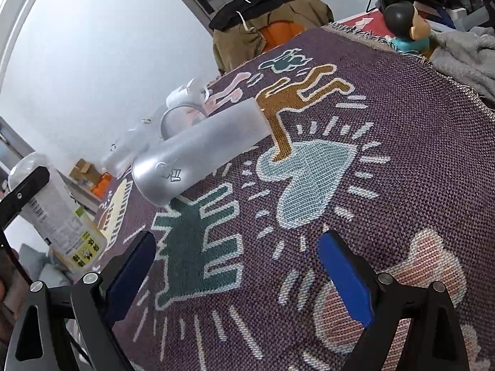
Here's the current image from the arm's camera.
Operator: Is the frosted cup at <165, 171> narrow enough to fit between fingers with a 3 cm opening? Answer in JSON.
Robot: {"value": false}
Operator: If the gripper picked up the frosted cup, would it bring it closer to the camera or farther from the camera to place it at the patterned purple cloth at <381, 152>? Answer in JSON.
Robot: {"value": "closer"}
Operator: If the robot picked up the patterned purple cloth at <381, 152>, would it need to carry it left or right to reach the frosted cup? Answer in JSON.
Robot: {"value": "left"}
